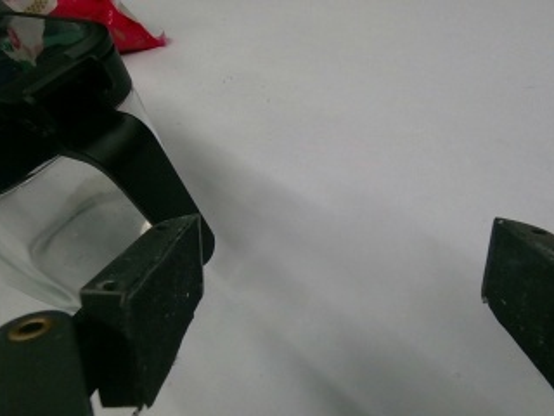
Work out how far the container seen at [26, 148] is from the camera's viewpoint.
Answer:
108 millimetres
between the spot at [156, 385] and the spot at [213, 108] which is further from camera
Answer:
the spot at [213, 108]
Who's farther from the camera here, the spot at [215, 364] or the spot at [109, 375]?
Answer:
the spot at [215, 364]
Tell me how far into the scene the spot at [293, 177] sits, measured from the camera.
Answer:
191 millimetres
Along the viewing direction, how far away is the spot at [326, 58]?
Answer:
268 millimetres
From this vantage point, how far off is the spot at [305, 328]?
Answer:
138 millimetres
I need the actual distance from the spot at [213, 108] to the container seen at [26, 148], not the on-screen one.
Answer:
149 millimetres
